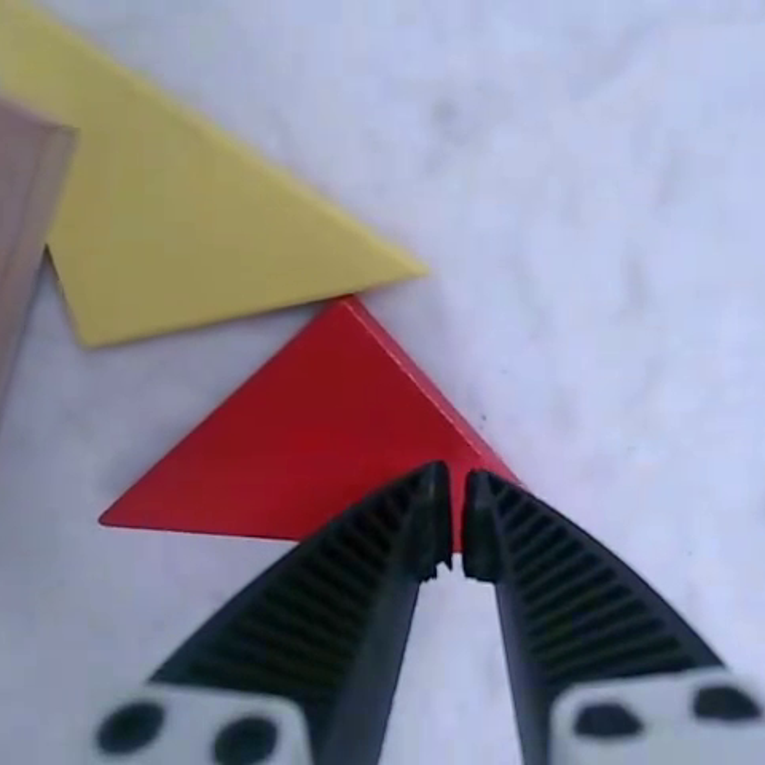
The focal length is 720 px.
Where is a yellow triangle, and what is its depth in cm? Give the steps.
Position in the image: (180, 231)
Edges: (76, 324), (209, 123)
Span in the image = √((209 − 76)² + (324 − 123)²) = 241 px
True span ≈ 4.6 cm
Distance = focal length × true span / span in the image = 720 × 4.6 / 241 = 13.7 cm
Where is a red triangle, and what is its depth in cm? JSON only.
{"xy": [340, 415], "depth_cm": 13.7}
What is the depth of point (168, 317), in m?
0.137
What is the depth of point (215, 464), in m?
0.140
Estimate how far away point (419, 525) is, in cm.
11.7
